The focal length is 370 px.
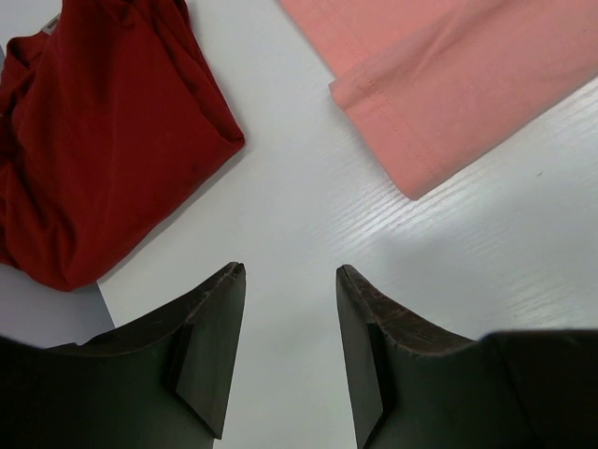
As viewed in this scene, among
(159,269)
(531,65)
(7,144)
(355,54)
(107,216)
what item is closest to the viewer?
(531,65)

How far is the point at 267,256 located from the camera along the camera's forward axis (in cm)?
26.8

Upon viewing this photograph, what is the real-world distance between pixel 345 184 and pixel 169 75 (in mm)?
147

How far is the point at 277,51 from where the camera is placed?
25.5cm

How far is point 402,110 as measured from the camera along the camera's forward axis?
0.695ft

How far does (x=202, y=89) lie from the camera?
10.16 inches

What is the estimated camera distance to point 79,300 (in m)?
0.37

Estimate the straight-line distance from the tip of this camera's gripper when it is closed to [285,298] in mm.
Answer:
119

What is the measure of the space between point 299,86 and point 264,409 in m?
0.24

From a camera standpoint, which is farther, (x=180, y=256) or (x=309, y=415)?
(x=180, y=256)

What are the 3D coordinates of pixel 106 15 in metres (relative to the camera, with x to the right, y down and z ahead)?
(-0.145, -0.159, 0.269)

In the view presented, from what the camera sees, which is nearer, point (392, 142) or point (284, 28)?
point (392, 142)

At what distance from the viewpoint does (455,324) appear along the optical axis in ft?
0.70

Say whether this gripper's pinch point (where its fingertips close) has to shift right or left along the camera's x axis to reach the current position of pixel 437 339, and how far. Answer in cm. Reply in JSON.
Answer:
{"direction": "right", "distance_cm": 3.3}

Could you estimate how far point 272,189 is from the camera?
0.864 ft

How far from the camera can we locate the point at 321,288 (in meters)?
0.25

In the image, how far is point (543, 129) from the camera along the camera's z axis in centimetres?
19.0

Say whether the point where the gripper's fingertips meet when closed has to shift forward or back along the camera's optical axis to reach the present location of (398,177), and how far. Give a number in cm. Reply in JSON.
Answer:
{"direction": "forward", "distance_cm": 6.6}

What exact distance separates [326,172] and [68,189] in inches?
9.63

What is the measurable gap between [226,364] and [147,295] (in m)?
0.23

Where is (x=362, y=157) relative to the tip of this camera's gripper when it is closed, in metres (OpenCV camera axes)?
(0.045, -0.062, 0.084)

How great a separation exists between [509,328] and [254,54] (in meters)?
0.24

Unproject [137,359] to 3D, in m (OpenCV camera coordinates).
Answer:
(-0.027, 0.022, 0.060)

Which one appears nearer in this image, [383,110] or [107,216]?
[383,110]

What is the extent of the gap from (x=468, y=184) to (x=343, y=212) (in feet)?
0.25

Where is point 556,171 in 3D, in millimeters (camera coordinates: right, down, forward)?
(133, -30, 189)

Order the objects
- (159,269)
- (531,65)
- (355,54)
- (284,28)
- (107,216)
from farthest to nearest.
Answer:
1. (159,269)
2. (107,216)
3. (284,28)
4. (355,54)
5. (531,65)
